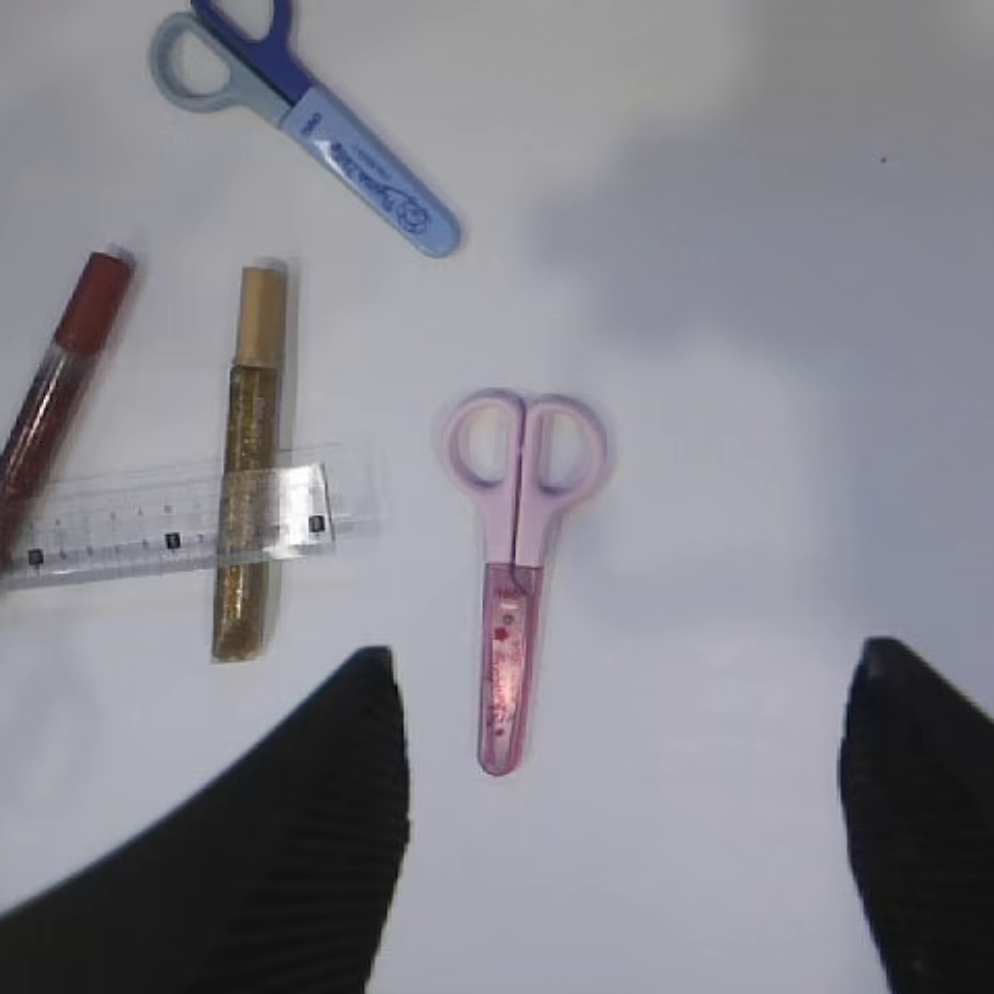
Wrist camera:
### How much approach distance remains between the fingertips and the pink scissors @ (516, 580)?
18.2 cm ahead.

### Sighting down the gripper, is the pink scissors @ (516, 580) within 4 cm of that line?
no

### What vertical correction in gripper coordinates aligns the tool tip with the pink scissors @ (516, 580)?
You'd move 9.8 cm down.

